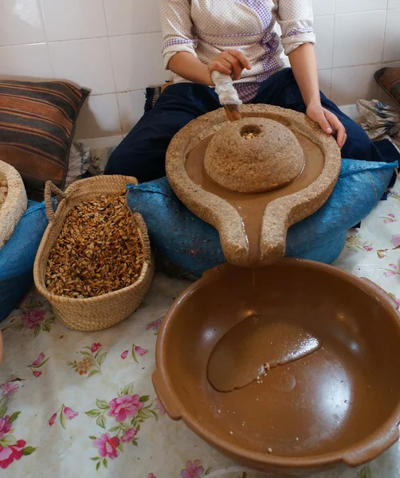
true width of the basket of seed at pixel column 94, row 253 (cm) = 27.4
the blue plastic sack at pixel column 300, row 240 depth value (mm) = 1512
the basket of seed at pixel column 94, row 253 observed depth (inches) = 63.5
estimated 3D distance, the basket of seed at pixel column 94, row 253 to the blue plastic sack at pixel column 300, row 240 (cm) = 49.0
